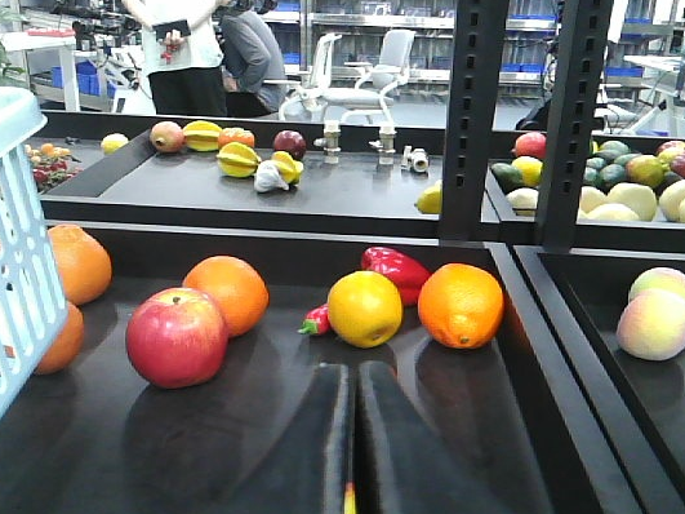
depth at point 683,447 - 56.6 cm
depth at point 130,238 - 85.4 cm
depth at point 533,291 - 72.7 cm
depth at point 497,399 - 62.5 cm
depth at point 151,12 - 282.2 cm
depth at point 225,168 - 136.7 cm
